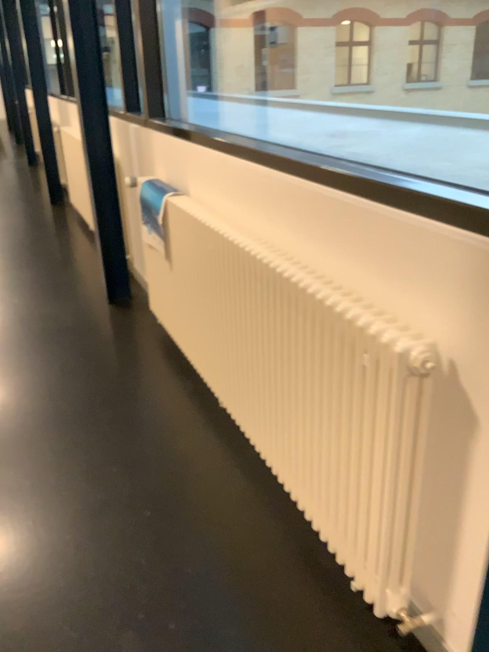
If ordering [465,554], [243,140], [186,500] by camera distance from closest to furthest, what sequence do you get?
[465,554], [186,500], [243,140]

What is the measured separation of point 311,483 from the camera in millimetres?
1715

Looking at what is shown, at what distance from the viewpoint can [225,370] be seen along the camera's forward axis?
230 centimetres

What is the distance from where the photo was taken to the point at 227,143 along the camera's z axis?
7.34ft

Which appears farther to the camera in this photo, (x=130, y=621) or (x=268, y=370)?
(x=268, y=370)

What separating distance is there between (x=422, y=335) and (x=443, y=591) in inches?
25.3

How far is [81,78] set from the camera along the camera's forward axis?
10.5 feet

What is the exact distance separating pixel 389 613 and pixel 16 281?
3.50 m

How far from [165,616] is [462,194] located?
131 cm

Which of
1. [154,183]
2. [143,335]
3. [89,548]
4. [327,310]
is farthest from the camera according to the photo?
[143,335]

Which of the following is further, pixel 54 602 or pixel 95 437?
pixel 95 437

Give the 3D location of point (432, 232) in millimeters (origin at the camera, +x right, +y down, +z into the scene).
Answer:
(381, -189, 1171)

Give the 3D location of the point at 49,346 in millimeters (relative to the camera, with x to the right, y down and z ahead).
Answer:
(-1060, 108, 3151)

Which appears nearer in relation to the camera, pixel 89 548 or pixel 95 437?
pixel 89 548

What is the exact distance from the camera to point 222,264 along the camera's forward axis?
2105 mm

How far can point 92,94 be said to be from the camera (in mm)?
3237

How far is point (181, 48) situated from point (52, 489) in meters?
2.33

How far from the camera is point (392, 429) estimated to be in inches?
49.2

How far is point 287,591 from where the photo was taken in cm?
165

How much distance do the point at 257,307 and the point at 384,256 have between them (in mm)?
596

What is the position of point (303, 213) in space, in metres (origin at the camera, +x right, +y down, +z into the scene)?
(0.17, -0.32, 1.67)

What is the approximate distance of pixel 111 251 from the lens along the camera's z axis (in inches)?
144

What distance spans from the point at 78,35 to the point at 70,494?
2448 mm
